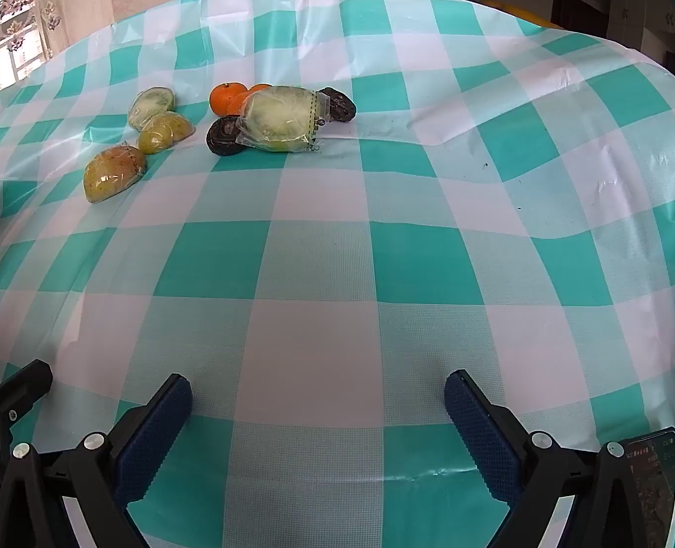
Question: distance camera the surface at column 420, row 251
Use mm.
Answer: approx. 163 millimeters

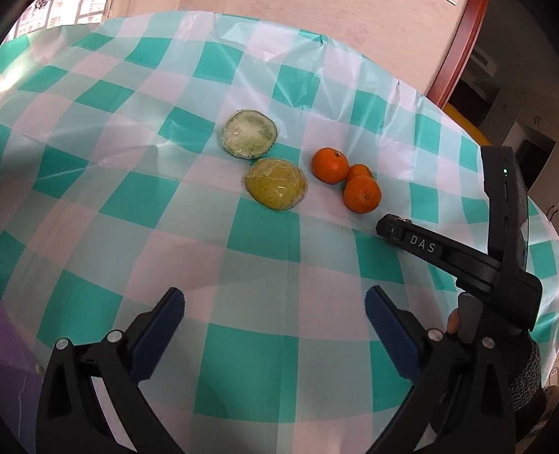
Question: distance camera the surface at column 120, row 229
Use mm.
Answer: approx. 136 millimeters

